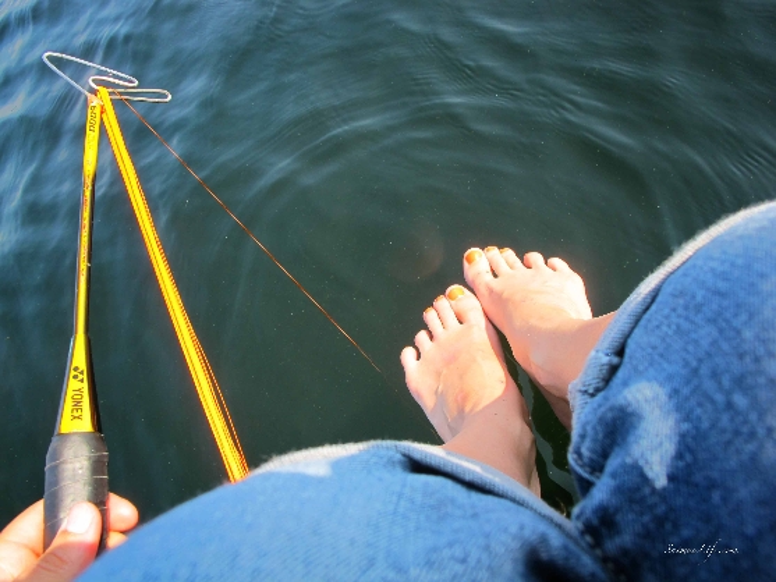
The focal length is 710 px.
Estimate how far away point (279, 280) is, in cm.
61.9
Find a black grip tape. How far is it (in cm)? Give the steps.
Position in the image: (74, 479)
Edge pixels: (48, 546), (84, 433)
Size in pixels = √((84 − 48)² + (546 − 433)²) = 119 px
Actual size ≈ 7.0 cm
Distance from the camera = focal length × actual size ÷ size in pixels = 710 × 7.0 ÷ 119 = 41.8 cm
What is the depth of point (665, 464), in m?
0.258
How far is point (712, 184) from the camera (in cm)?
59.7
